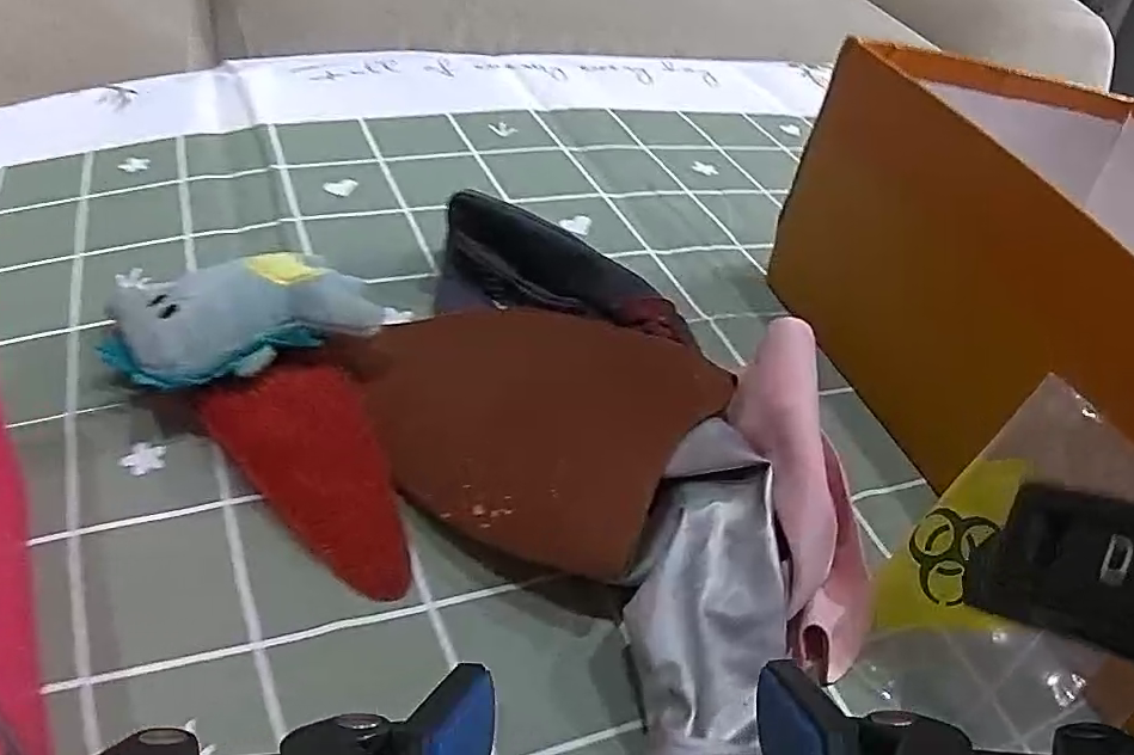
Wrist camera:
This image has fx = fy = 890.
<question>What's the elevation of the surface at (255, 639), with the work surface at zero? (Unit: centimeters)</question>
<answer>Its height is 0.0 cm.</answer>
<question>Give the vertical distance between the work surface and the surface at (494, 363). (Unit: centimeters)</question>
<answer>It's 1.7 cm up.</answer>
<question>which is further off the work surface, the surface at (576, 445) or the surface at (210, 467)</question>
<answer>The surface at (576, 445) is higher.</answer>
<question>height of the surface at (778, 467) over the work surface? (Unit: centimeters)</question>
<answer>It's 5.0 cm up.</answer>
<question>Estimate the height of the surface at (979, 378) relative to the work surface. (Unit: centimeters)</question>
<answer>It's 4.9 cm up.</answer>
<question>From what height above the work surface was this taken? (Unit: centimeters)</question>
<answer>It's 19.8 cm up.</answer>
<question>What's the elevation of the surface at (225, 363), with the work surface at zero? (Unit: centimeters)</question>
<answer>Its height is 2.4 cm.</answer>
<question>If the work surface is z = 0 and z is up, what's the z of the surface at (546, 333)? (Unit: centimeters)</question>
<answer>Its height is 2.3 cm.</answer>
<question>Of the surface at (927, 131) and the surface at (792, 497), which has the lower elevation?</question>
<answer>It's the surface at (792, 497).</answer>
